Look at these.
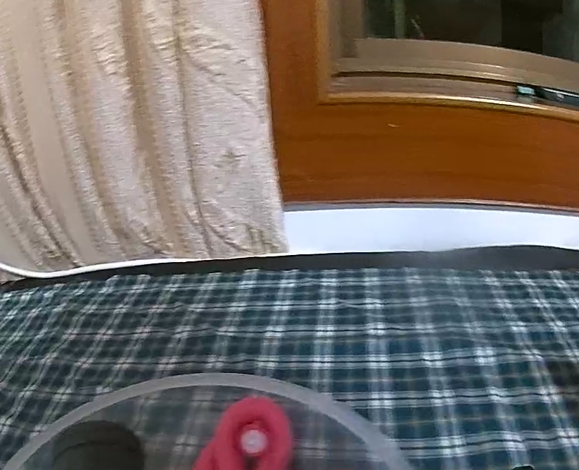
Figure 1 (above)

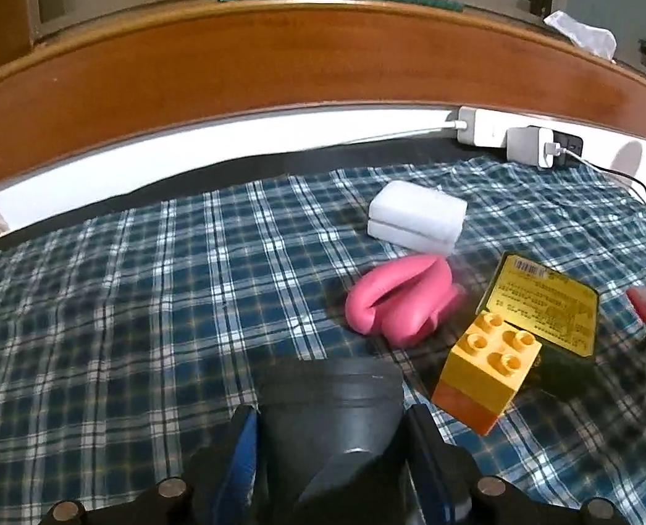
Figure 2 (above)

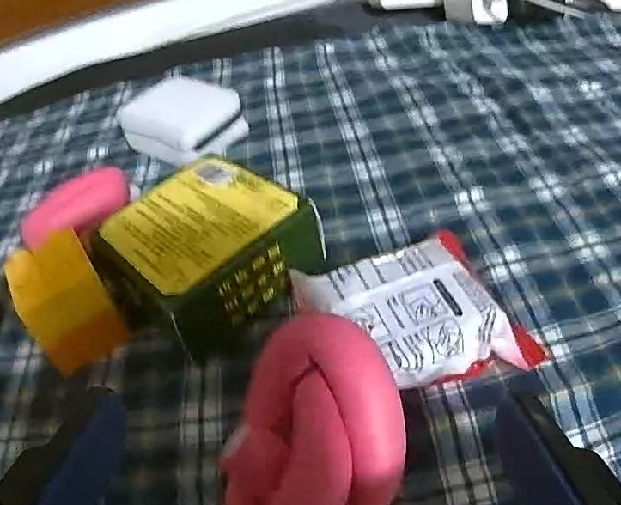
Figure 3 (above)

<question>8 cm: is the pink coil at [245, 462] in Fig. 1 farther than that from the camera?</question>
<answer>Yes</answer>
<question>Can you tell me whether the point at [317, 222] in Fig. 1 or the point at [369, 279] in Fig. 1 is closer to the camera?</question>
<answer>The point at [369, 279] in Fig. 1</answer>
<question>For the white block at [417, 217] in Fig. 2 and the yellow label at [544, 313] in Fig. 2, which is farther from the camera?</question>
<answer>The white block</answer>
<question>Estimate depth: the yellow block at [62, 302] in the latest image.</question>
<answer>Approximately 16.4 cm</answer>
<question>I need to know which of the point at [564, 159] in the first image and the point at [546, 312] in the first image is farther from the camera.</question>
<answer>The point at [564, 159] in the first image</answer>
